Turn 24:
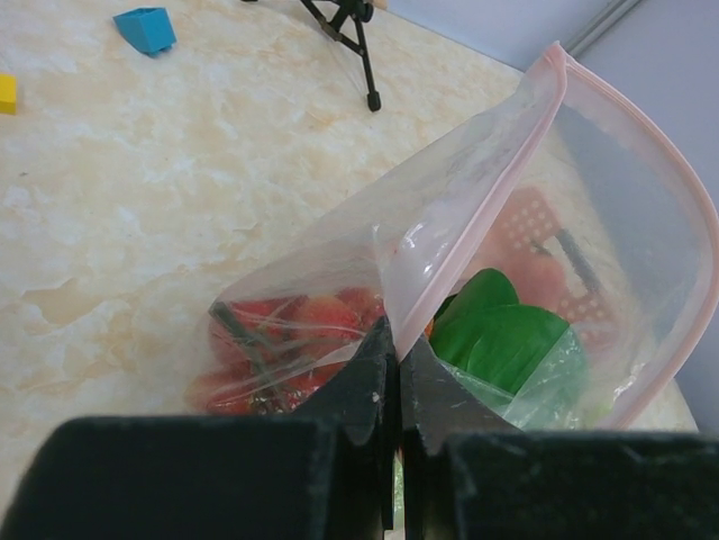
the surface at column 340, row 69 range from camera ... 59.3 cm.
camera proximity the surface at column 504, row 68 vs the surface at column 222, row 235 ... The surface at column 222, row 235.
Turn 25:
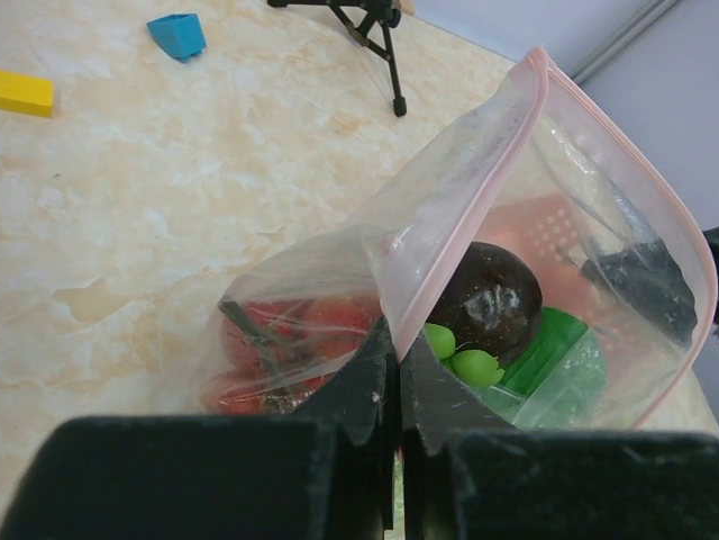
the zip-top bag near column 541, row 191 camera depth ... 20.6 cm.
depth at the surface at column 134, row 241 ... 35.9 cm.
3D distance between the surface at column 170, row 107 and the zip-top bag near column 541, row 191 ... 34.2 cm.
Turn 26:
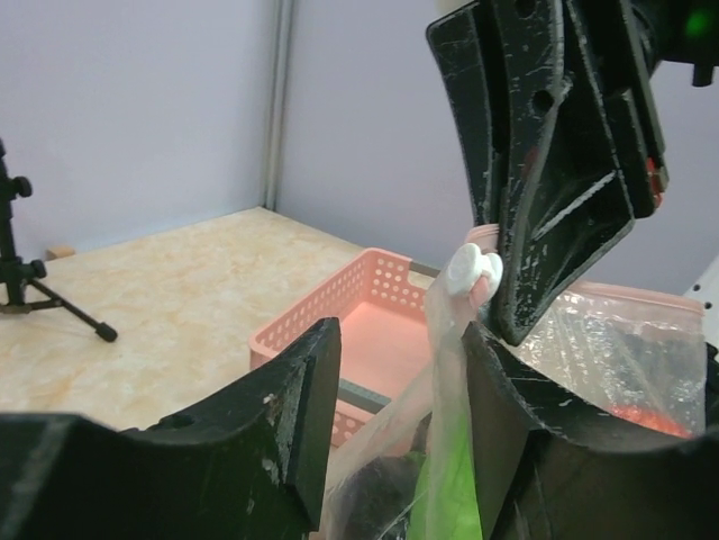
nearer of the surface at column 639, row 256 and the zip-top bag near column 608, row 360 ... The zip-top bag near column 608, row 360.
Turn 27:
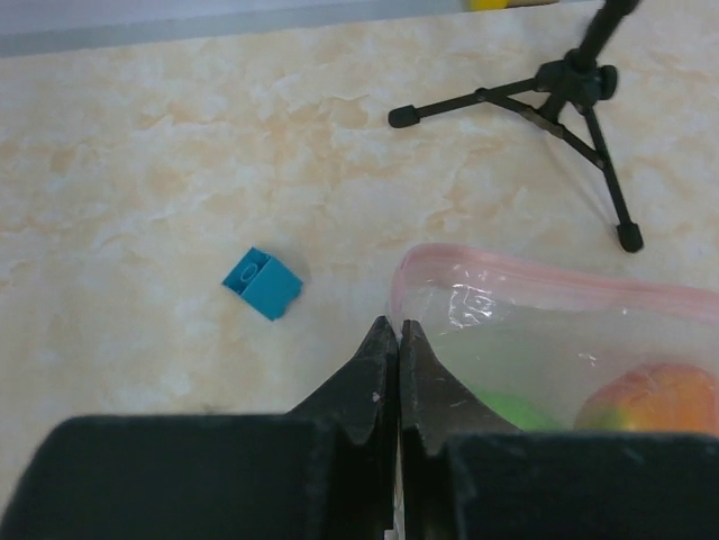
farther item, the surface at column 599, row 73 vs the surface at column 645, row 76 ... The surface at column 645, row 76.
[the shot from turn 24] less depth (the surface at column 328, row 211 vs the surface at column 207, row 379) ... The surface at column 207, row 379.
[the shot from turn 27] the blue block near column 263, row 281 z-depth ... 29.9 cm.
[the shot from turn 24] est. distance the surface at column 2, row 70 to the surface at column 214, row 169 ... 15.8 cm.
